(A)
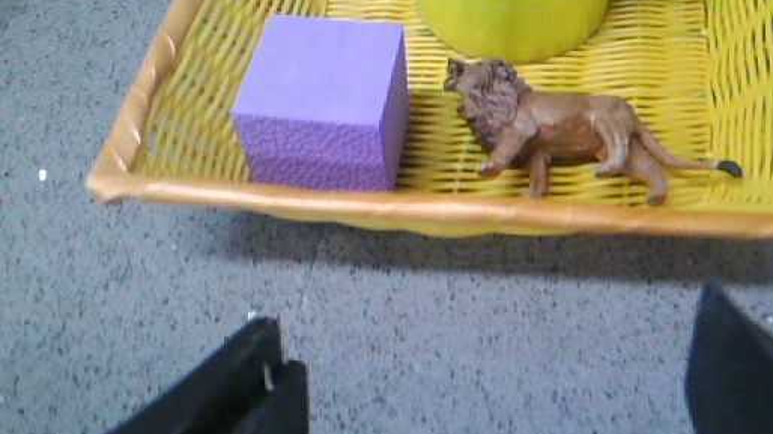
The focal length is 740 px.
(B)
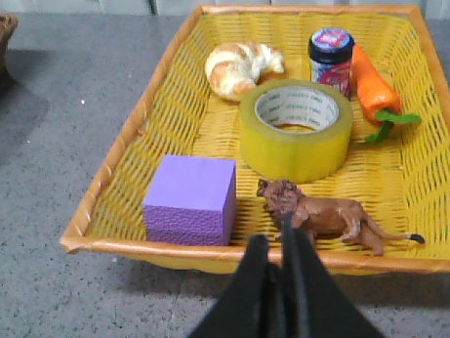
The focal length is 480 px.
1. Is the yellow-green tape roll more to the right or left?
right
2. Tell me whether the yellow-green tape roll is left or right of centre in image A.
right
